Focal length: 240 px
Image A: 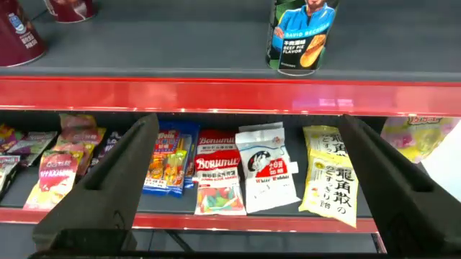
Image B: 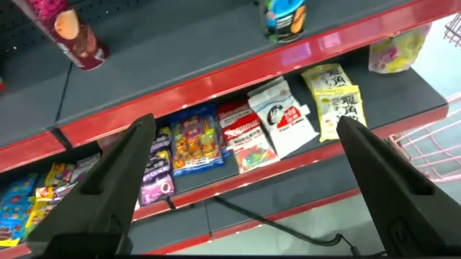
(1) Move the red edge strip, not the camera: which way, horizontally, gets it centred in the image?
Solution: left
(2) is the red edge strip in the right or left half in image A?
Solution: left
